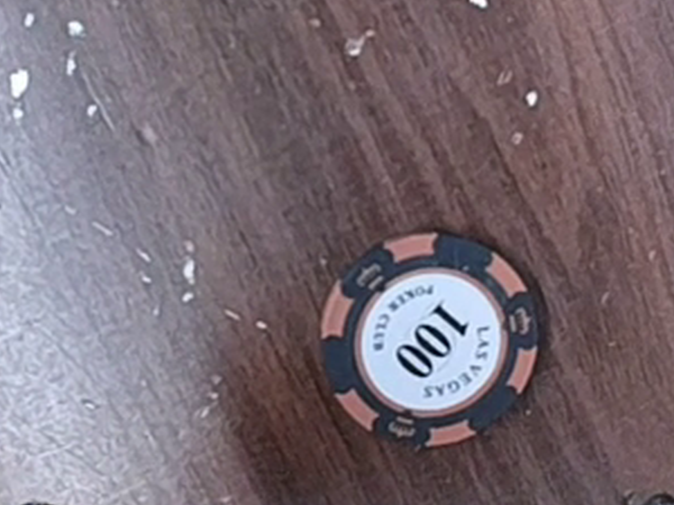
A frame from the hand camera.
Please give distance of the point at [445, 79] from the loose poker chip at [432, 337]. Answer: roughly 4.8 cm
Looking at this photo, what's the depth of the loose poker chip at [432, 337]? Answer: That's 13.8 cm.
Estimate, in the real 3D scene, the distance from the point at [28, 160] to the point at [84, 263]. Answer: Roughly 2.3 cm in a straight line.
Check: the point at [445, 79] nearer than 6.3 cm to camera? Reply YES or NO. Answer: NO.
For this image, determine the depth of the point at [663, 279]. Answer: Roughly 14.5 cm from the viewpoint.
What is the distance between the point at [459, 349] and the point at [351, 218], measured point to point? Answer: Best guess: 3.1 cm.
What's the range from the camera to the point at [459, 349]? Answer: About 13.8 cm from the camera.
